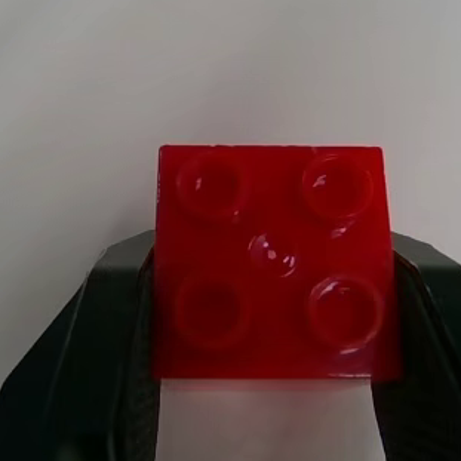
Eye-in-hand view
The red cube is approximately 0.031 m in width.
From where the picture was taken, the red cube is about 0.076 m away.
